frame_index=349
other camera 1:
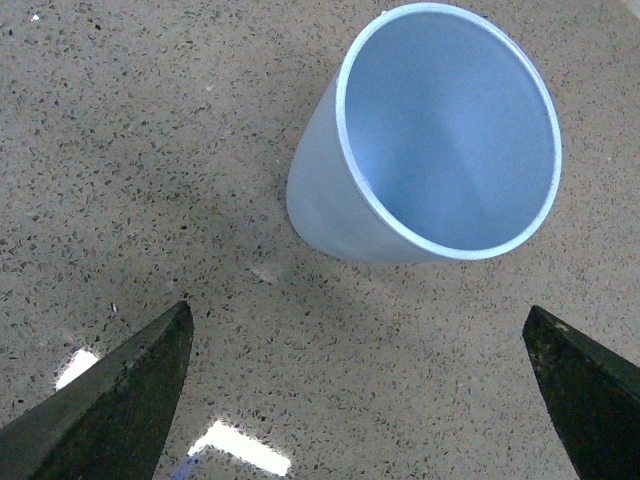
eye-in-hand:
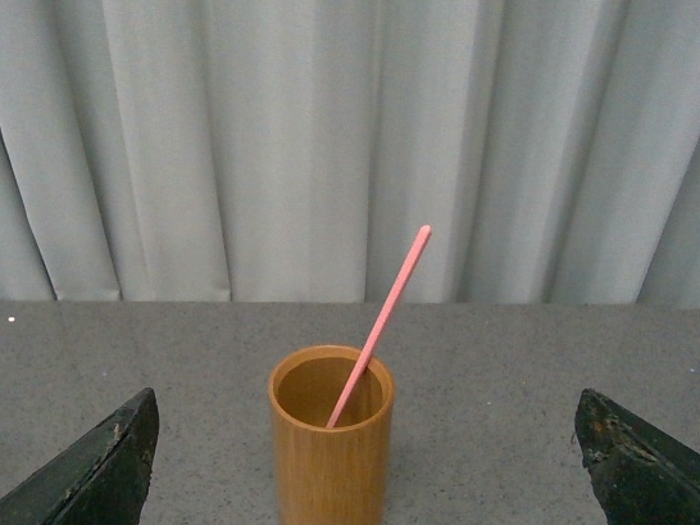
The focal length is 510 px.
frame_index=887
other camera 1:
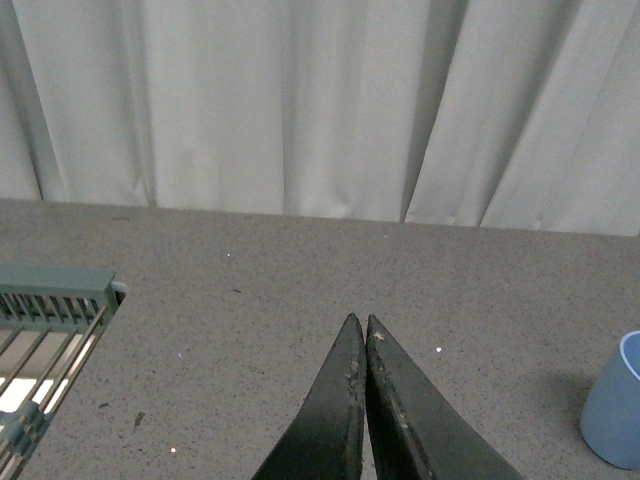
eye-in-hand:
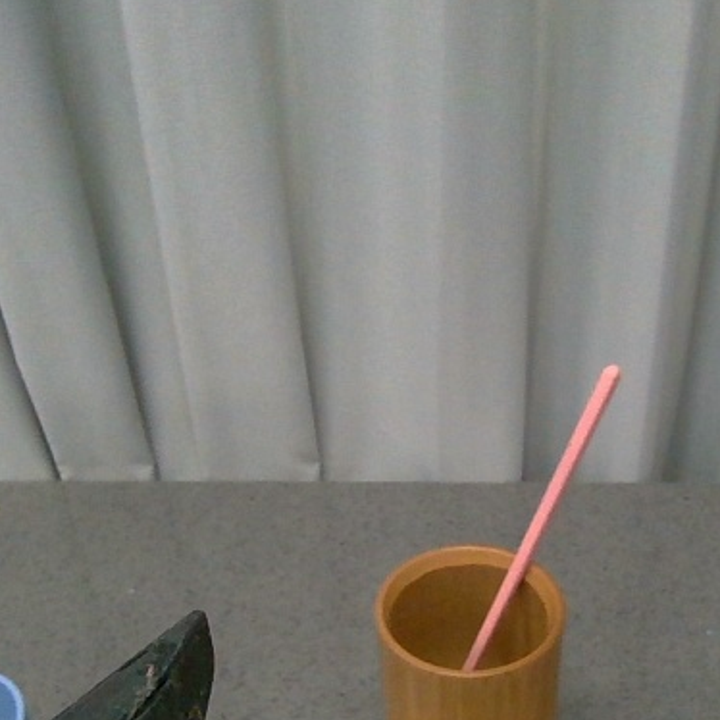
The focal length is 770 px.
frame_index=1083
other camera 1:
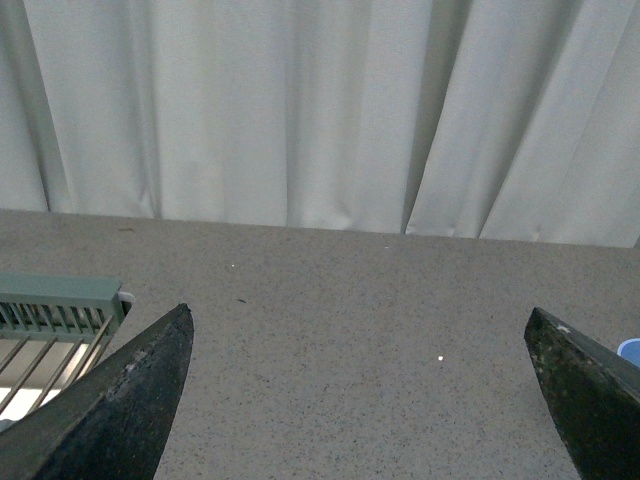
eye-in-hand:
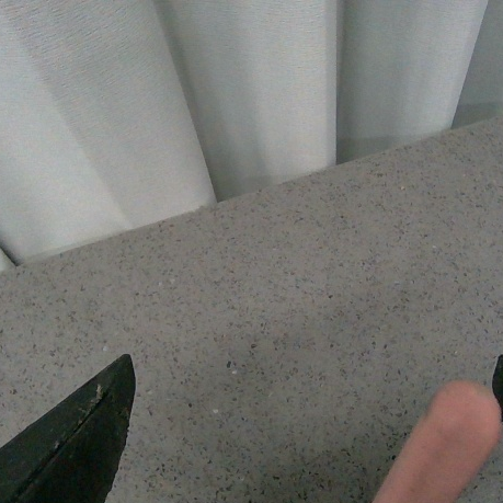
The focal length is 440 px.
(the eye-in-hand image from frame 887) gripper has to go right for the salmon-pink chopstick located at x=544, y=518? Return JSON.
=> {"estimate": true}
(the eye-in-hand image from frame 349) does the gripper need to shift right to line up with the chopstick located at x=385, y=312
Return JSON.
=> {"estimate": true}
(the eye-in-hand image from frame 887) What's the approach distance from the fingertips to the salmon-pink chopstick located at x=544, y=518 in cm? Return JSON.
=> {"estimate_cm": 20.2}
